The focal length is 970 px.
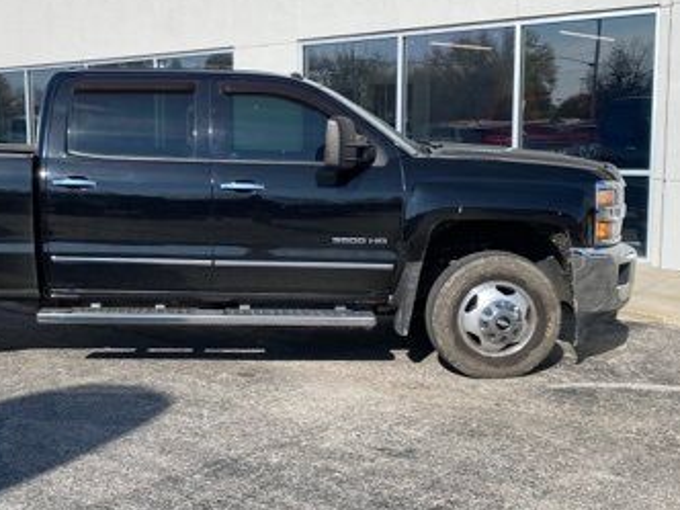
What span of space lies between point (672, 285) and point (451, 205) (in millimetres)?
4375

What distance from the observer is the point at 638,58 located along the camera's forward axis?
11.0 meters

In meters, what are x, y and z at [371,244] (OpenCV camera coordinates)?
(0.20, -0.07, 6.44)

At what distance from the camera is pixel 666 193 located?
1087 cm

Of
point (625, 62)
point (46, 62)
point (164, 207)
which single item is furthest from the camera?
point (46, 62)

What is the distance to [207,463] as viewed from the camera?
4.72m

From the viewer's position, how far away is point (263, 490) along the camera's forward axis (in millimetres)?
4414

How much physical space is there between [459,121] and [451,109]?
0.20 meters

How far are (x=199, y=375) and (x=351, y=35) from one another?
24.8 feet

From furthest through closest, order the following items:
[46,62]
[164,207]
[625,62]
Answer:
1. [46,62]
2. [625,62]
3. [164,207]

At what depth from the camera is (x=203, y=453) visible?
4.87 metres

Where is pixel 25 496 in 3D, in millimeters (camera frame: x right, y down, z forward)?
(-1409, 1088, 4222)

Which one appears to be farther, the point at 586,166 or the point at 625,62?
the point at 625,62

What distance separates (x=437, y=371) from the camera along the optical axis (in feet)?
21.9

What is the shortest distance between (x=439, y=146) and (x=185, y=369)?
2.48 meters

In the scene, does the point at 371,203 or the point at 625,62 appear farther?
the point at 625,62

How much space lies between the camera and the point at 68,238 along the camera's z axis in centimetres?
620

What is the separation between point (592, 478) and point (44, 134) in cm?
394

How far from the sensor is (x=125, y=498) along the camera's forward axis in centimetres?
425

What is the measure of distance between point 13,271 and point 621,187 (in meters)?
4.17

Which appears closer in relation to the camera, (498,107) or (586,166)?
(586,166)

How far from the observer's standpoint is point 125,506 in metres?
4.17

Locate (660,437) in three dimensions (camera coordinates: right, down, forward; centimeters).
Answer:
(169, 97, 542)
